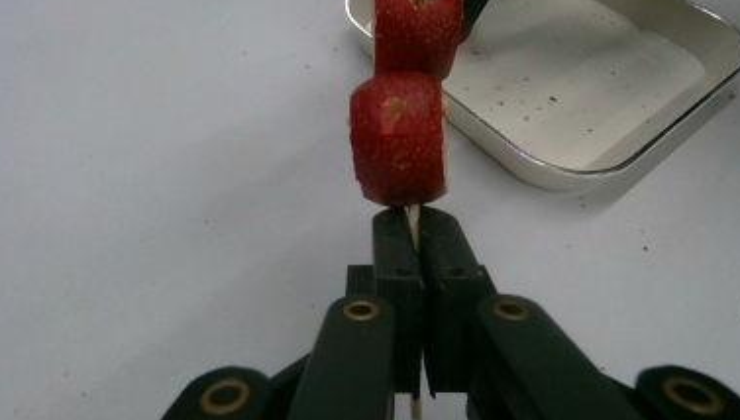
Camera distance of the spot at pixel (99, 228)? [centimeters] Around 14.8 centimeters
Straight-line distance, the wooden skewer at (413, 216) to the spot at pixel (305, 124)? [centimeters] Around 10.1 centimeters
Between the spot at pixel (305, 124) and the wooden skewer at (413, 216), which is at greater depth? The spot at pixel (305, 124)
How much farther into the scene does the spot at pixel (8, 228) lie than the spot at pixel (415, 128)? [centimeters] Around 6.4 centimeters
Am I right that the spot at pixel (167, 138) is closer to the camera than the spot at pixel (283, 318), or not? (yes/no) No
